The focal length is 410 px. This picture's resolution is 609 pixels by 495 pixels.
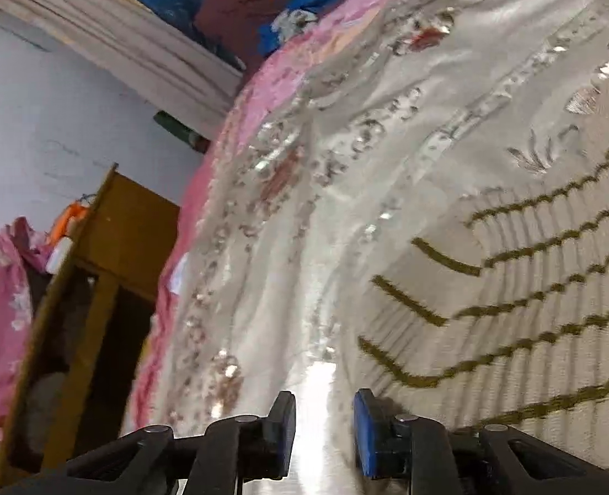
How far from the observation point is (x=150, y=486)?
6.4 cm

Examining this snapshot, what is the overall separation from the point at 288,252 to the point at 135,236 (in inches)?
39.25

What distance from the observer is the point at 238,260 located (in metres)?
0.530

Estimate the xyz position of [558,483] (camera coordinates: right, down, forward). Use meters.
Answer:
(0.045, 0.040, 0.054)

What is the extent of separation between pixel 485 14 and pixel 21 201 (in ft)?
6.013

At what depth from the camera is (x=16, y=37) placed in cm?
171.7

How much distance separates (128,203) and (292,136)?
890mm

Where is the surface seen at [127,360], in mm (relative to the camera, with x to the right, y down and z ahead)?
(-521, 314, 1096)

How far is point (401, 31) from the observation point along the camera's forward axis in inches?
18.61

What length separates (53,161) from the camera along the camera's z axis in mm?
1677

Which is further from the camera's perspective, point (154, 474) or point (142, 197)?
point (142, 197)

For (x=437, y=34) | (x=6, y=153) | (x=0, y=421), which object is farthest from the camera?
(x=6, y=153)

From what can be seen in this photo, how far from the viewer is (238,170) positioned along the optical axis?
77.0cm

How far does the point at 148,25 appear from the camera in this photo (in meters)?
1.780

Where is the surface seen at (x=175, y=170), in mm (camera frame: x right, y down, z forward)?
(-703, -430, 2157)

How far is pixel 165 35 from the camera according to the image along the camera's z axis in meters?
1.823

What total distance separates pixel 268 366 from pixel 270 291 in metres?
0.090

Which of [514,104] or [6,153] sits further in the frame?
[6,153]

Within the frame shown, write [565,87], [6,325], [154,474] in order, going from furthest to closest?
[6,325] > [565,87] > [154,474]

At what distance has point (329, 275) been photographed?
32.6cm

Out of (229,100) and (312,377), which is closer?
(312,377)

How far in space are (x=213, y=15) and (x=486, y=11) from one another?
72.97 inches

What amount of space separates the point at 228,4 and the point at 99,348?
1.662m
